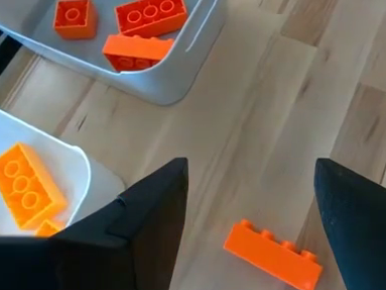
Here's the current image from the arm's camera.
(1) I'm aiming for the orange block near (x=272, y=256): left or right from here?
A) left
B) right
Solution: B
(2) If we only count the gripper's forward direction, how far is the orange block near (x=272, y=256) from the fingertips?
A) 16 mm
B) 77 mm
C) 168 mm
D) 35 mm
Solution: B
